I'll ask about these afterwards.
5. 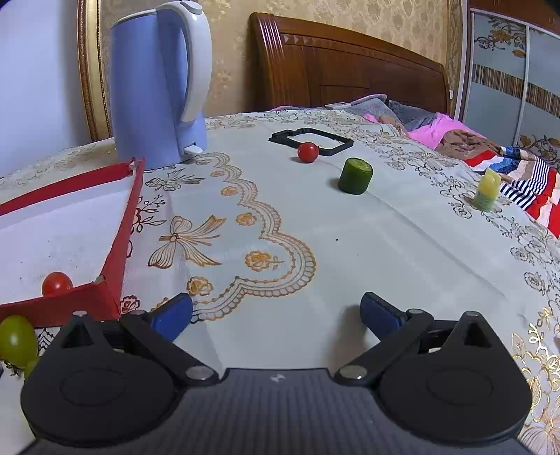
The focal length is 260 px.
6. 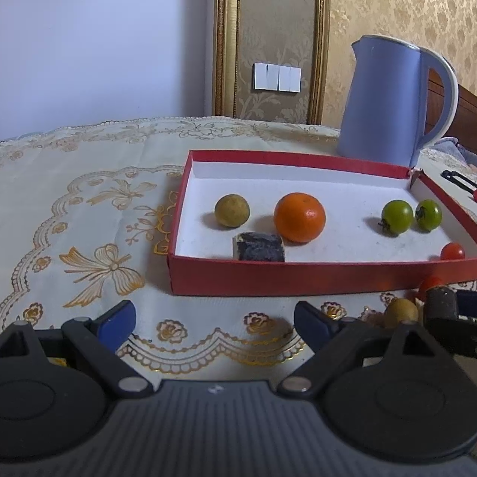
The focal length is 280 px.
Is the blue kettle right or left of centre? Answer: Right.
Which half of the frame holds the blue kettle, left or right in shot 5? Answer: Left.
